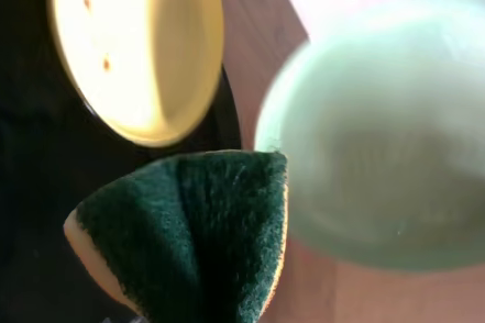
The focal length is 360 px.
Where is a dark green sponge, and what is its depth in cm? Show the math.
Location: (185, 223)
Opposite edges: (126, 294), (285, 192)
Size in pixels = sqrt((285 - 126)^2 + (294 - 192)^2) = 189 px
True size ≈ 4.4 cm
Distance = focal length * true size / size in pixels = 360 * 4.4 / 189 = 8.4 cm
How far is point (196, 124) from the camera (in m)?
0.354
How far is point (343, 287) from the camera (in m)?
0.976
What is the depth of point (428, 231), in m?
0.245
